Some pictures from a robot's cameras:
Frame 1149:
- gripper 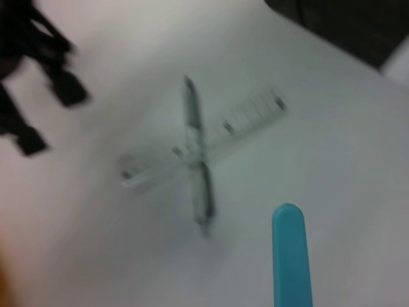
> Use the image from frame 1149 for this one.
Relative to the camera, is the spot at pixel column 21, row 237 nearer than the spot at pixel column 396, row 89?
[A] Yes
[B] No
B
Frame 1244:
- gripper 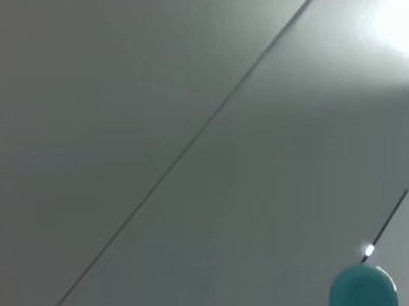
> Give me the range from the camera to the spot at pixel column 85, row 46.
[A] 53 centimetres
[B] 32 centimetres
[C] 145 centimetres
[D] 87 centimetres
A
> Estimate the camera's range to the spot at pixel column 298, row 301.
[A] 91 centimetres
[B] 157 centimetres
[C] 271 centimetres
A
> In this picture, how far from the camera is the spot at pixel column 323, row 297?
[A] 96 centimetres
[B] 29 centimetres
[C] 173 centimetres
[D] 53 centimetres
A
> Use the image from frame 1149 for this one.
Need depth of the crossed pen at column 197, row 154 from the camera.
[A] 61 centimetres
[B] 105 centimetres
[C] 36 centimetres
C
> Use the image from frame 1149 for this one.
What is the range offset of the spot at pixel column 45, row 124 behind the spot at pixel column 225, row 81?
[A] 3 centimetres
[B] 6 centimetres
B
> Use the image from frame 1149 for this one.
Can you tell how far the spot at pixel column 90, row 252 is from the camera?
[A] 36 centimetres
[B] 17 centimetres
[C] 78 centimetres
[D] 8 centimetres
A
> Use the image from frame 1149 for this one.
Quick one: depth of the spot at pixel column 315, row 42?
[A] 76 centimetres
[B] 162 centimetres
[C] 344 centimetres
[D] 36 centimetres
D
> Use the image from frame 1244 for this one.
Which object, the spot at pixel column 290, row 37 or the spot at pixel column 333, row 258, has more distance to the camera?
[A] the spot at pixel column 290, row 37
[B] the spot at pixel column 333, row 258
B
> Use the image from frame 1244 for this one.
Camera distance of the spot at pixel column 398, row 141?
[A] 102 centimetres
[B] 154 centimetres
A
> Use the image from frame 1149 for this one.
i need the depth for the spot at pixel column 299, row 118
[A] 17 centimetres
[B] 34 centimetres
B
